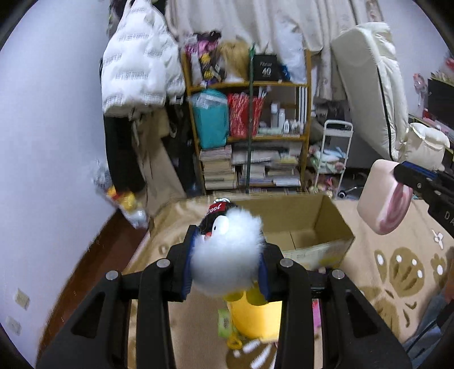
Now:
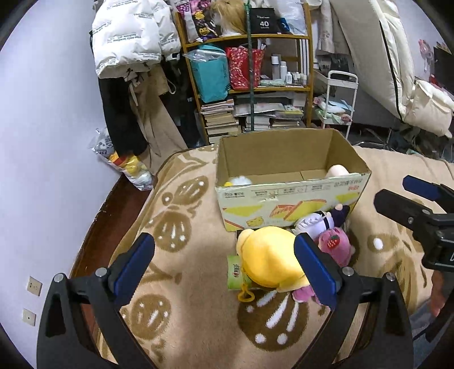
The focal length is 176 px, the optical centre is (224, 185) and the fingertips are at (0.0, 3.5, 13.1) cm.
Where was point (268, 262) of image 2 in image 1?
[253, 318]
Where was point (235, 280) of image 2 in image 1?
[225, 330]
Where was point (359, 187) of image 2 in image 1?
[342, 251]
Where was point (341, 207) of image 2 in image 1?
[324, 269]
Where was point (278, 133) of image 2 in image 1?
[271, 199]
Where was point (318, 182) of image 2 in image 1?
[302, 252]
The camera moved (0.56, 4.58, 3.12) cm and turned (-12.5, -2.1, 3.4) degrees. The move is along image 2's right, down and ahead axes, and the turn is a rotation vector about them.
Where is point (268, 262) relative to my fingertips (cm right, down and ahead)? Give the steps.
Match in image 1: (253, 318)
Lens distortion: too large to triangulate
Depth ≈ 18.7 cm
Right of the camera ≈ 5.2 cm
Down from the camera ≈ 9.1 cm
Offset = (right, down, depth) - fingertips = (5.2, 9.1, 18.7) - (0.0, 3.5, 13.1) = (5.2, 5.6, 5.6) cm
Between the fingers? no
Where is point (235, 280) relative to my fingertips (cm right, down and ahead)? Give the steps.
Match in image 1: (225, 330)
Lens distortion: too large to triangulate
Depth ≈ 21.4 cm
Right of the camera ≈ 1.6 cm
Down from the camera ≈ 13.0 cm
Offset = (right, down, depth) - fingertips = (1.6, 13.0, 21.4) - (0.0, 3.5, 13.1) = (1.6, 9.5, 8.3) cm
Between the fingers? no
